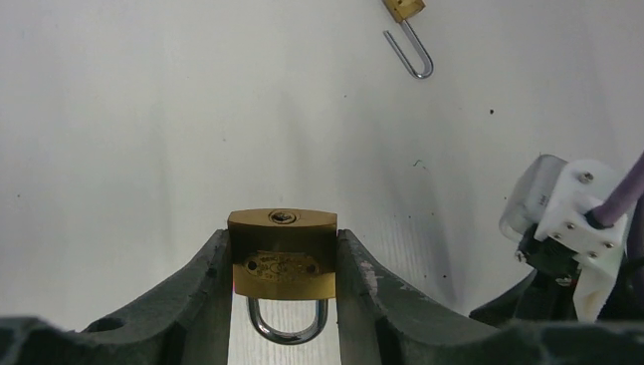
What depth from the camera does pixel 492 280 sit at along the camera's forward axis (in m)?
0.372

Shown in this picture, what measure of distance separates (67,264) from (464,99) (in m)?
0.344

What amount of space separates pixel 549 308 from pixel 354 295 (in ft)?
0.556

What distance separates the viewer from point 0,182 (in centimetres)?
24.5

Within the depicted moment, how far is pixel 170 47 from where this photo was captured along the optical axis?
0.303m

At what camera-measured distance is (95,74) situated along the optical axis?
27.9 cm

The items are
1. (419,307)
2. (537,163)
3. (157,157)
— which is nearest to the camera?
(419,307)

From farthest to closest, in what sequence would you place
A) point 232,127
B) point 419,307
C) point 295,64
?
point 295,64 → point 232,127 → point 419,307

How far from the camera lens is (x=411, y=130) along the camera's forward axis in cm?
37.0

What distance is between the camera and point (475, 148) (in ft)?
1.288

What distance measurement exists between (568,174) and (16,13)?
33.4cm

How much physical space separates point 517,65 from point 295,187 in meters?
0.267

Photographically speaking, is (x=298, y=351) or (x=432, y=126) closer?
(x=298, y=351)

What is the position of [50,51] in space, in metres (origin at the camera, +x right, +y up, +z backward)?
(-0.180, 0.086, -0.270)

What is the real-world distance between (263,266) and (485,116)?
32.6cm

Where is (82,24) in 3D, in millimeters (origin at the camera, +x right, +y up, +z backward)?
(-164, 108, -282)

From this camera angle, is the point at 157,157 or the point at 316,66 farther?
the point at 316,66

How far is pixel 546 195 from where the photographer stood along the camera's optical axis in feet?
0.635

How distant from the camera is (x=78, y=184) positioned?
0.262 m

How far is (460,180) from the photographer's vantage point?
14.93 inches

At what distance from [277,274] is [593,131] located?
439 mm

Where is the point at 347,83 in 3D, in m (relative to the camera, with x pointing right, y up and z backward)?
(0.020, 0.081, -0.354)

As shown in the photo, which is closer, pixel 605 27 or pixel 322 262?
pixel 322 262
